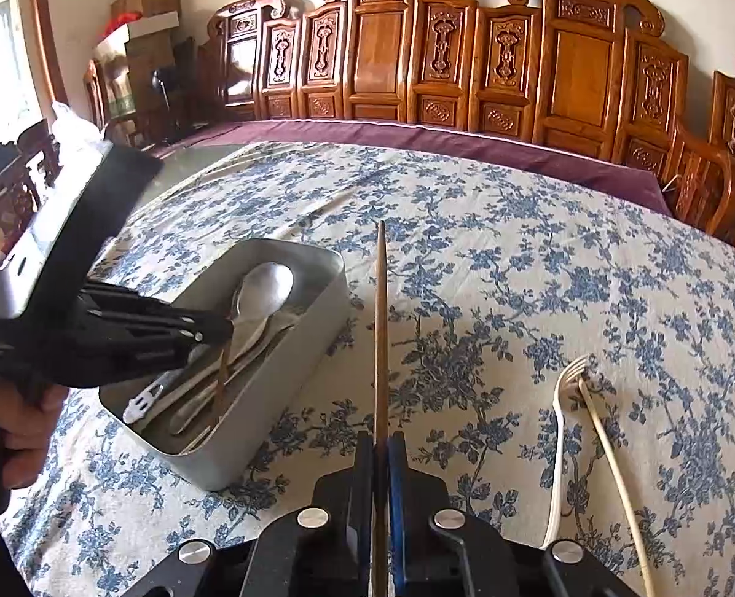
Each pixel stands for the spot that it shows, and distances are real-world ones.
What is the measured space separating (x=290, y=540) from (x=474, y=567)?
0.038 m

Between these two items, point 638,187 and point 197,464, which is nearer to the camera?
point 197,464

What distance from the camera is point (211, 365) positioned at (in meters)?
0.288

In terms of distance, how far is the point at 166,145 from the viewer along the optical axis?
1423 millimetres

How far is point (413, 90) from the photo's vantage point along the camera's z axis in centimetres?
119.3

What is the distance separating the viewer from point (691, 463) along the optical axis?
18.9cm

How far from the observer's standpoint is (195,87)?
163.5 cm

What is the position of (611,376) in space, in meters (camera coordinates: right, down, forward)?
(0.202, 0.058, 0.261)

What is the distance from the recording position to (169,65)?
5.010 feet

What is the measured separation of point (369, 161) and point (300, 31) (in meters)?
1.148

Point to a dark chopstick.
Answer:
(380, 336)

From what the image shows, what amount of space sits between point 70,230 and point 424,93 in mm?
1311

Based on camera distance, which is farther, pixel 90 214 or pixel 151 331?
pixel 151 331

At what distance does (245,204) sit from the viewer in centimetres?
54.3

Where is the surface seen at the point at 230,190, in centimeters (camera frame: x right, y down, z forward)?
(-23.3, -19.0, 60.2)

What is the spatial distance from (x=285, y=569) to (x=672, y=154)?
1307mm

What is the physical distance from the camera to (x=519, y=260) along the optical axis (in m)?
0.386

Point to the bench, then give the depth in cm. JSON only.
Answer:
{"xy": [590, 68], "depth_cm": 87.0}

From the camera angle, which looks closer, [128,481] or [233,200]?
[128,481]

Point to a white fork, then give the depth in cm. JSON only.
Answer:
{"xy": [559, 428], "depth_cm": 23.0}

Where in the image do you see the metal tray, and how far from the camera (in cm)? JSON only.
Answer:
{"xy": [254, 403], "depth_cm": 22.4}
